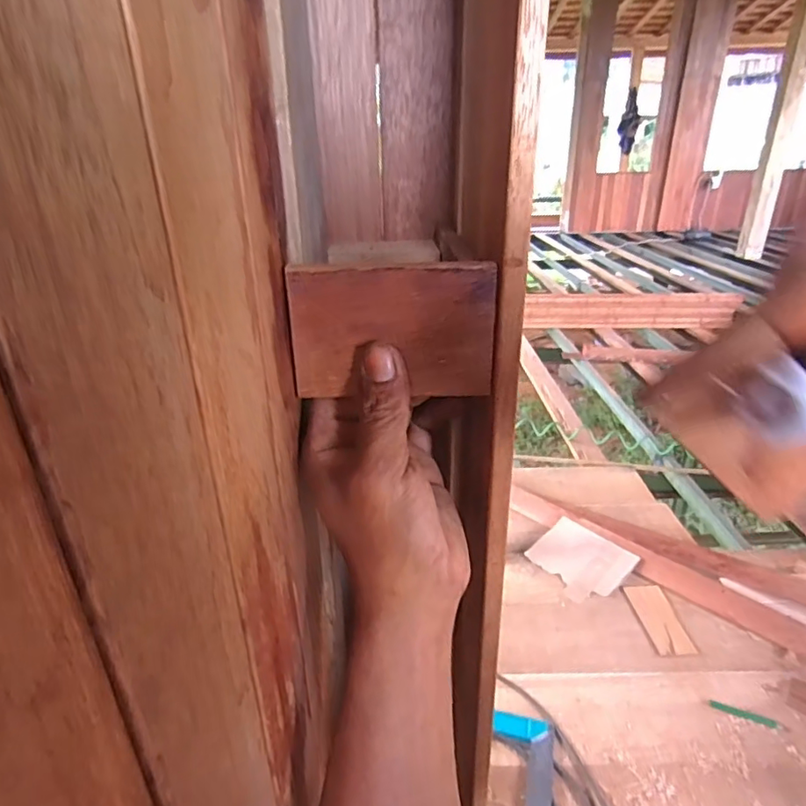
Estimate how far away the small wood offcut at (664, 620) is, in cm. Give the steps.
Edges: (639, 585), (679, 656)
Actual size ≈ 17.5 cm
Apparent size = sqrt((679 - 639)^2 + (656 - 585)^2) = 81 px
Focal length ≈ 540 px
Distance from the camera = focal length * actual size / apparent size = 540 * 17.5 / 81 = 116.7 cm
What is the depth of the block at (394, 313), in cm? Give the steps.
Edges: (290, 333), (494, 329)
Actual size ≈ 9.8 cm
Apparent size = sqrt((494 - 290)^2 + (333 - 329)^2) = 204 px
Distance from the camera = focal length * actual size / apparent size = 540 * 9.8 / 204 = 25.9 cm
